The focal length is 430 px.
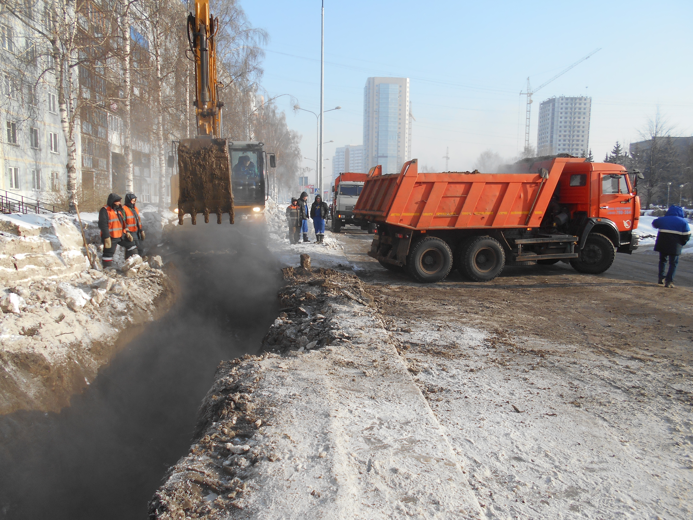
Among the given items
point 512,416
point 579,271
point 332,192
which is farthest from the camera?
point 332,192

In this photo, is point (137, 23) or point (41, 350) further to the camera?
point (137, 23)

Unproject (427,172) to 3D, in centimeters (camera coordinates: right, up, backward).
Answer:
(163, 178, -871)

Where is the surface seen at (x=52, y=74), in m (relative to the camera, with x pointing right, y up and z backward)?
(-11.14, 7.04, -16.30)

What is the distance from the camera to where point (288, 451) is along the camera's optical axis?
262cm

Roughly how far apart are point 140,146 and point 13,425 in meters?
33.9

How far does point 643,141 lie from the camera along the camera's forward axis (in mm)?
37094

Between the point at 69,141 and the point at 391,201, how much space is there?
33.6ft

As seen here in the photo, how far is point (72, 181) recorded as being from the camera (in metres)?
12.6

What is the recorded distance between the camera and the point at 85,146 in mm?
29938

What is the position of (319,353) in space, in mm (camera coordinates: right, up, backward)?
(-271, -952, -4367)

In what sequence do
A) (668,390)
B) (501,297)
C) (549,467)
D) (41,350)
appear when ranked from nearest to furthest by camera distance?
1. (549,467)
2. (668,390)
3. (41,350)
4. (501,297)

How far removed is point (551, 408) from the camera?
3.45 meters

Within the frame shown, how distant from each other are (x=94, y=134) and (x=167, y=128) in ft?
19.0

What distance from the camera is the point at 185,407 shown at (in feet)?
17.0

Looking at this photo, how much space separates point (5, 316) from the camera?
4902mm

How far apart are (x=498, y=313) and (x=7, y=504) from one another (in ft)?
20.1

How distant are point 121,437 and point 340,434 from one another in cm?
308

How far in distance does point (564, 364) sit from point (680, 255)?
13196 mm

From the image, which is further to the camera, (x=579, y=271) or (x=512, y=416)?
(x=579, y=271)

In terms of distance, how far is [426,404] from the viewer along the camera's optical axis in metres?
3.34

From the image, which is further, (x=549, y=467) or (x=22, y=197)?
(x=22, y=197)

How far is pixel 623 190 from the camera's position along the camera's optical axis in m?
9.99
